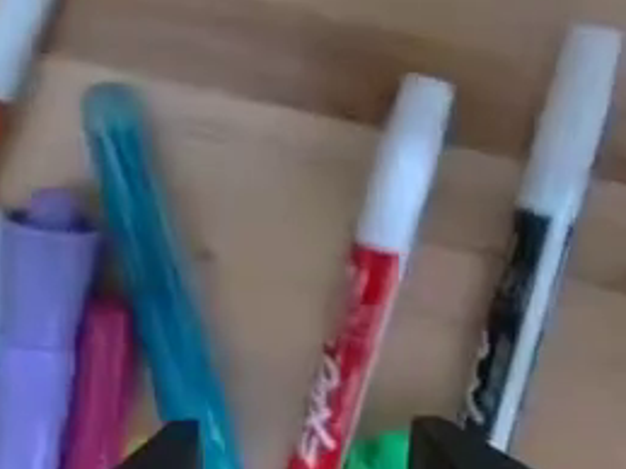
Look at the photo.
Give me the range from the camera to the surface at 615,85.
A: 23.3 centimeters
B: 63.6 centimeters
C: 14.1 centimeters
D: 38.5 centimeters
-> C
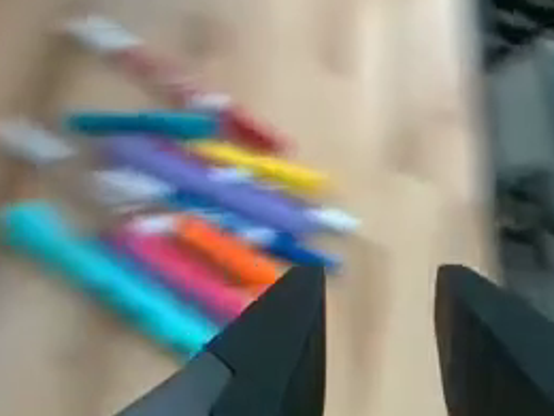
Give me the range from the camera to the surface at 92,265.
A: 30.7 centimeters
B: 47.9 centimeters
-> A
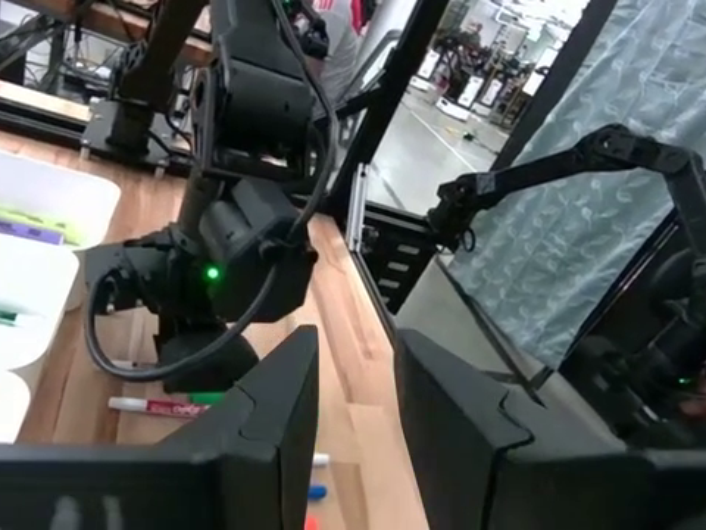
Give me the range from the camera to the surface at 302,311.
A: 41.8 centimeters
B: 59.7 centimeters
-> B
